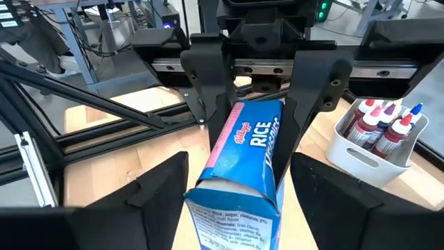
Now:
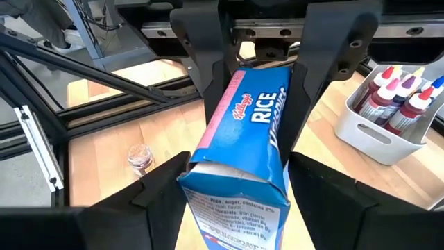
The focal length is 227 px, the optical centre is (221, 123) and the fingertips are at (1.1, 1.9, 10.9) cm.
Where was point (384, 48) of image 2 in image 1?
[361, 85]
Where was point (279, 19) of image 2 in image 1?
[272, 60]
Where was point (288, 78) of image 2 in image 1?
[281, 109]
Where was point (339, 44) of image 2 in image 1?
[322, 82]
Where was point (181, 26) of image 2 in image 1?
[190, 64]
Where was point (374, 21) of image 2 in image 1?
[349, 66]
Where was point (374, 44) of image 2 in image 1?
[353, 81]
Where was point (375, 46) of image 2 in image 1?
[354, 82]
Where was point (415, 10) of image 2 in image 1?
[383, 57]
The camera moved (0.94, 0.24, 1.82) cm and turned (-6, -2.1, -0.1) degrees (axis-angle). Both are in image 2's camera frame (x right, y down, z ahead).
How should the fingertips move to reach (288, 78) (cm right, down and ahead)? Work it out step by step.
Match in image 1: (281, 109)
Lens distortion: small
With the camera's turn undone = (281, 109) rotated by (6, 2.1, 0.1) degrees = (291, 85)
Disparity in y = 85 - 78 = 7 px, too small to triangulate
Depth ≈ 10.2 cm
Right of the camera = (x - centre x) × depth / focal length = (288 - 221) × 10.2 / 227 = 3.0 cm
Down from the camera = (y - centre y) × depth / focal length = (78 - 123) × 10.2 / 227 = -2.0 cm
Offset = (right, down, depth) - fingertips = (3.0, -2.0, 10.2) - (1.1, 1.9, 10.9) = (1.9, -3.9, -0.7) cm
Would the fingertips close on that exact spot? no
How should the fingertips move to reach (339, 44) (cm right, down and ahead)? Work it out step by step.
Match in image 1: (322, 82)
Lens distortion: small, but the shift is too small to rely on once the turn is undone
Depth ≈ 9.7 cm
Right of the camera = (x - centre x) × depth / focal length = (339 - 221) × 9.7 / 227 = 5.0 cm
Down from the camera = (y - centre y) × depth / focal length = (44 - 123) × 9.7 / 227 = -3.4 cm
Offset = (right, down, depth) - fingertips = (5.0, -3.4, 9.7) - (1.1, 1.9, 10.9) = (3.9, -5.3, -1.2) cm
Would the fingertips close on that exact spot? no
